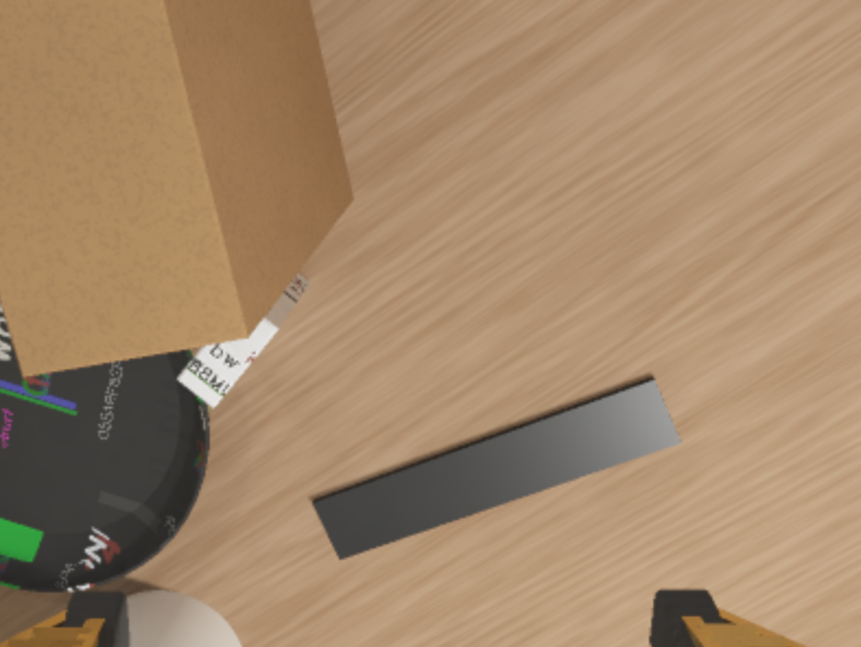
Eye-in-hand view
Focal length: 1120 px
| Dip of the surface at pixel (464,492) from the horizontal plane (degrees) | 0 |
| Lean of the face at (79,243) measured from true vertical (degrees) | 90 |
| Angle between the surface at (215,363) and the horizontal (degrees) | 0 |
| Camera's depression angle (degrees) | 72 |
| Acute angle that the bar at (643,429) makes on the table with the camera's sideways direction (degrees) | 24 |
